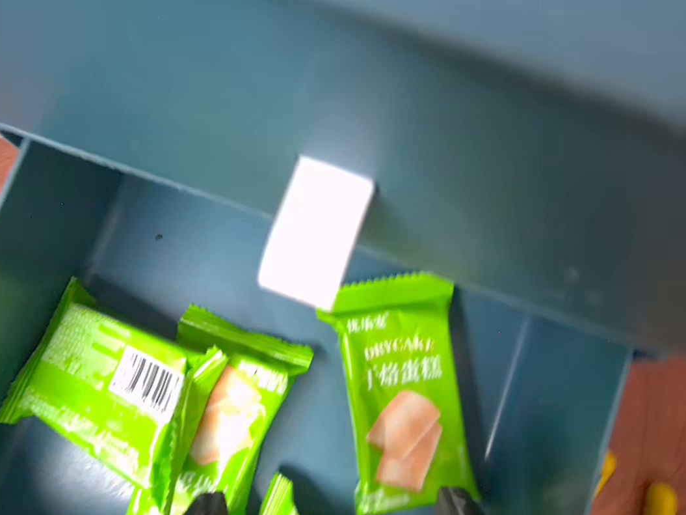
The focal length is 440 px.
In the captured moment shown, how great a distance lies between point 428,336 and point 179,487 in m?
0.104

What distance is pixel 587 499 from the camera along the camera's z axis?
12.0cm

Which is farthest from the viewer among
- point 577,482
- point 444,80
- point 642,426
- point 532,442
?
point 642,426

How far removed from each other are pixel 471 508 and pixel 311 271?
0.053m

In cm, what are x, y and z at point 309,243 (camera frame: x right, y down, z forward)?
(-0.5, -0.2, 6.7)

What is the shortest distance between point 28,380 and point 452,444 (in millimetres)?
162

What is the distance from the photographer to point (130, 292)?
0.190 meters

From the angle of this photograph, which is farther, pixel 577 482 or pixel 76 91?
pixel 577 482

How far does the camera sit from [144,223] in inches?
7.71

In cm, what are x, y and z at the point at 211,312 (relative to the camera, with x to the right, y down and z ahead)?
(-5.7, 2.2, 18.7)

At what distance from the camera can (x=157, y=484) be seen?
0.471ft

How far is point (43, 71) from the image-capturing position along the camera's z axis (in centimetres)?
7.4

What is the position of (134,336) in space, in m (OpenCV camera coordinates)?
(-0.075, 0.027, 0.156)

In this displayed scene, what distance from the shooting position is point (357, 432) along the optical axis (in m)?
0.164

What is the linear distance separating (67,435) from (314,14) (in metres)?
0.167

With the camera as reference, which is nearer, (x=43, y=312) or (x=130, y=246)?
(x=43, y=312)

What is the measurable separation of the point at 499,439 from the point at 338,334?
0.078m

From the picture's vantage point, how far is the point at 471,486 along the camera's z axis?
0.547 feet

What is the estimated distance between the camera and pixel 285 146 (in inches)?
2.78

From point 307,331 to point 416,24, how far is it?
0.156 m

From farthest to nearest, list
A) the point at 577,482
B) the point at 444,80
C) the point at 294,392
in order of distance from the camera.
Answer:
the point at 294,392 → the point at 577,482 → the point at 444,80

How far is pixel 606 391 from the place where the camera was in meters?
0.128

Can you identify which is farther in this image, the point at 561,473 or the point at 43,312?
the point at 43,312
